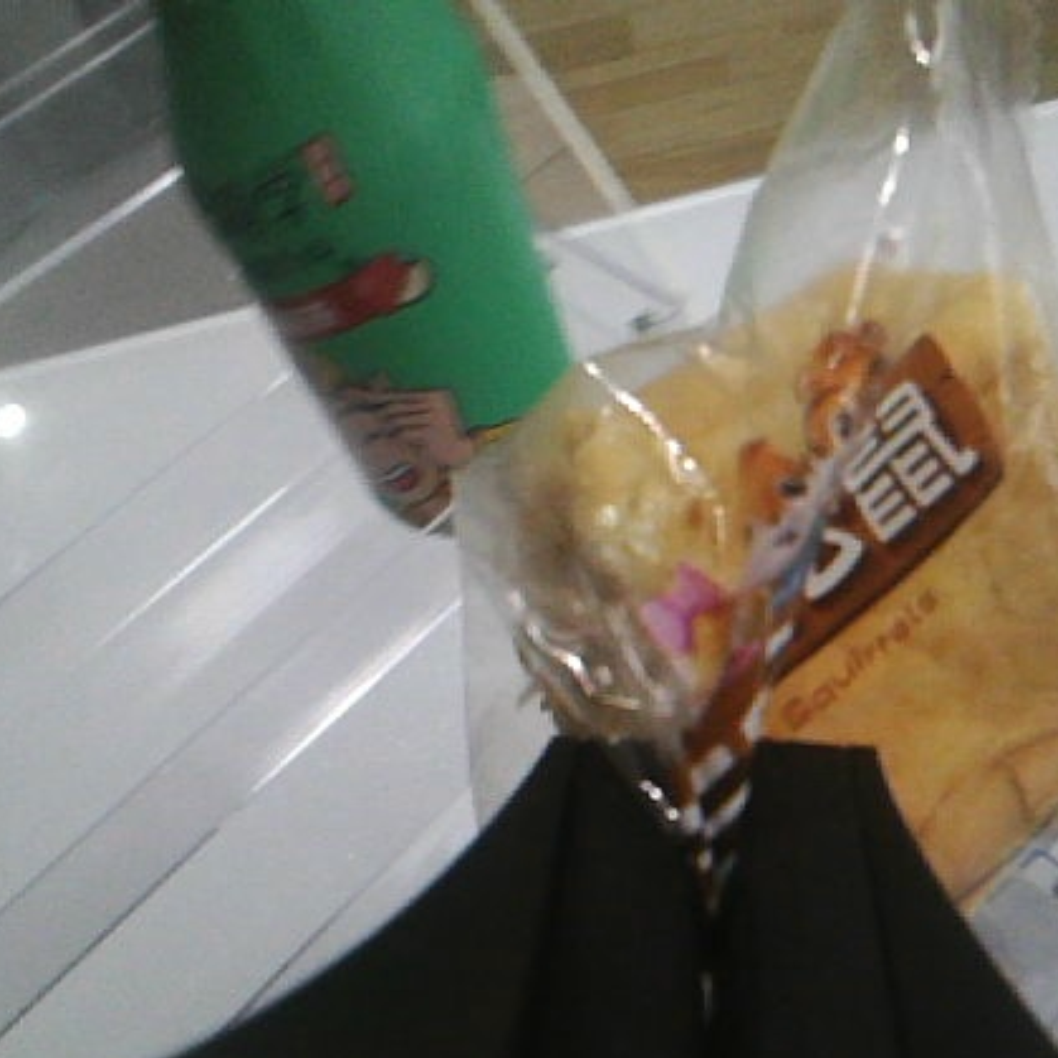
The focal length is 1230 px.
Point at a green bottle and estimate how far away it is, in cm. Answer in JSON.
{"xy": [339, 137], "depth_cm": 23.5}
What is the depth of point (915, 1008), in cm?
7.9
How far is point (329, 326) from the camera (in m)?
0.267
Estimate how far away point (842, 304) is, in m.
0.141
